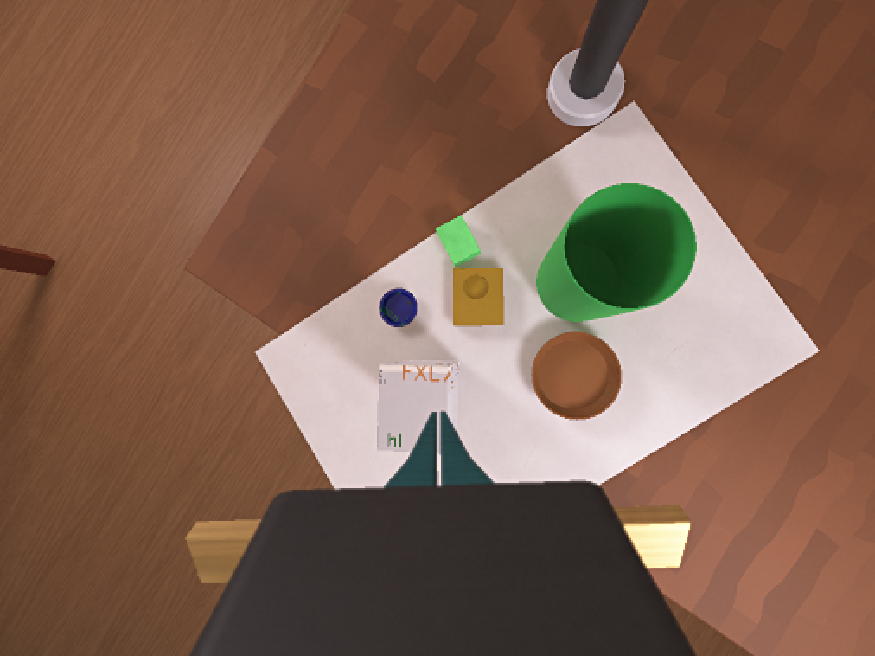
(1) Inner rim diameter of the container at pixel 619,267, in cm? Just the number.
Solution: 10.3
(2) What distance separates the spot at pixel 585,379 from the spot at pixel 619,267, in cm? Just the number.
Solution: 14.2
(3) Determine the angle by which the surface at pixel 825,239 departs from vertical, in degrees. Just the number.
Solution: 90
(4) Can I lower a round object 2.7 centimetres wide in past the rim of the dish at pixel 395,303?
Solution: Yes.
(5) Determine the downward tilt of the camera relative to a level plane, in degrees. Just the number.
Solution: 83
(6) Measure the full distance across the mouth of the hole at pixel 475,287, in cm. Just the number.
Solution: 3.1
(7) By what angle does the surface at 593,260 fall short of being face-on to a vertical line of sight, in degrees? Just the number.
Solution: 1
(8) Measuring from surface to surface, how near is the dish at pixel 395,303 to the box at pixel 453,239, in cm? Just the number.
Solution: 6.4
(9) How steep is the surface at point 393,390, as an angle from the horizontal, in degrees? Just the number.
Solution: 0
